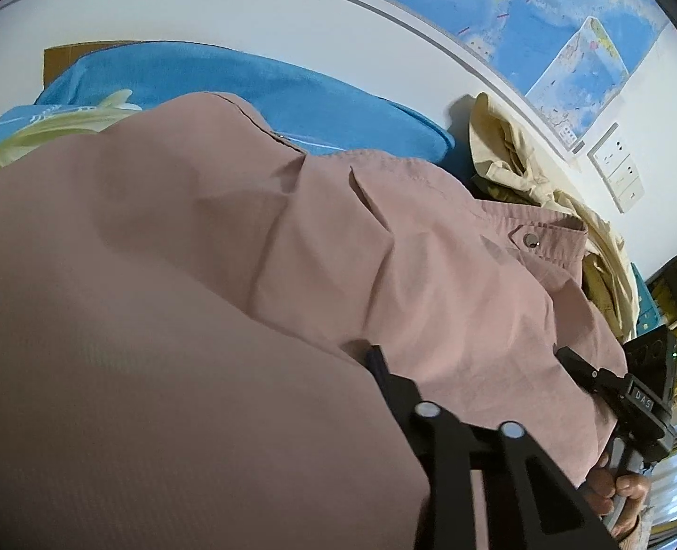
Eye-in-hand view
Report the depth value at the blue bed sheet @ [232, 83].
Estimated at 22.8 cm.
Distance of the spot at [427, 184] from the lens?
Around 18.8 cm.
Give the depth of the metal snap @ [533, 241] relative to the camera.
Depth: 23.6 cm.
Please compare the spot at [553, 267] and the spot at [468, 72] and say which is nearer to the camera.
That would be the spot at [553, 267].
